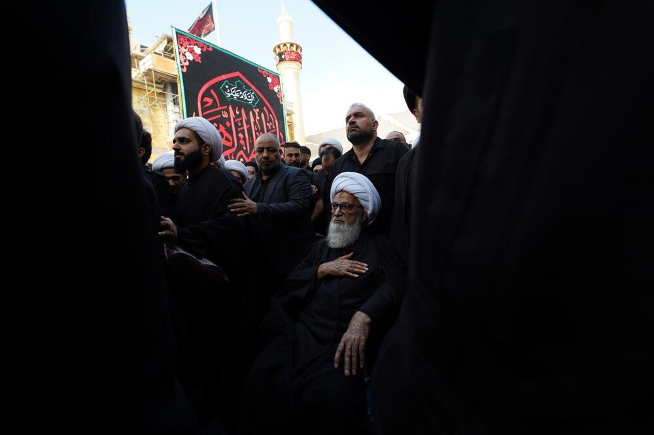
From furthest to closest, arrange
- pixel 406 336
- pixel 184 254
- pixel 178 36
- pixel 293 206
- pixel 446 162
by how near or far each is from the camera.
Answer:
pixel 178 36 > pixel 293 206 > pixel 184 254 > pixel 406 336 > pixel 446 162

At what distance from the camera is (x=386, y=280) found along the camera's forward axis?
1.80 m

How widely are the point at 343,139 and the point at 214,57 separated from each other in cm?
1436

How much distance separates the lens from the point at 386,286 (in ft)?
5.77

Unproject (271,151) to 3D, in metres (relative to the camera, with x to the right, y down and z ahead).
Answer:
(-0.47, -0.56, 3.07)

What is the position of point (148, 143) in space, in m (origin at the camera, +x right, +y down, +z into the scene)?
(-1.12, -0.47, 2.29)

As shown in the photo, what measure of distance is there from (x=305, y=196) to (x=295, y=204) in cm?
16

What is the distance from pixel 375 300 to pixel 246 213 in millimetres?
996

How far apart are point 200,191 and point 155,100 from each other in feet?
38.4

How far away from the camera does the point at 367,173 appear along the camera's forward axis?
268cm

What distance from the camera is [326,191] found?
314 centimetres

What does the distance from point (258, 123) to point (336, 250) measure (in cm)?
951

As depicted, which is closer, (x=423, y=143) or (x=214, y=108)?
(x=423, y=143)

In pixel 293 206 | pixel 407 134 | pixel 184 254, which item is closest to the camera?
pixel 184 254

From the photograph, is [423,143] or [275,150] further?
[275,150]

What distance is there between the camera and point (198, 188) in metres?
2.17

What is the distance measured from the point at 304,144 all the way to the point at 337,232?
1710 centimetres

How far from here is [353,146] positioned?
286cm

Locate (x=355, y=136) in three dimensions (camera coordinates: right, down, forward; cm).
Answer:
(22, -63, 283)

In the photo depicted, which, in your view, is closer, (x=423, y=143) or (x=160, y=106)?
(x=423, y=143)

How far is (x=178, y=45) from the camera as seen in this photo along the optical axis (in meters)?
8.84

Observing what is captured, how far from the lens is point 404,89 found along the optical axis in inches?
49.6

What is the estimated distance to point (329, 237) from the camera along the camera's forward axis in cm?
213
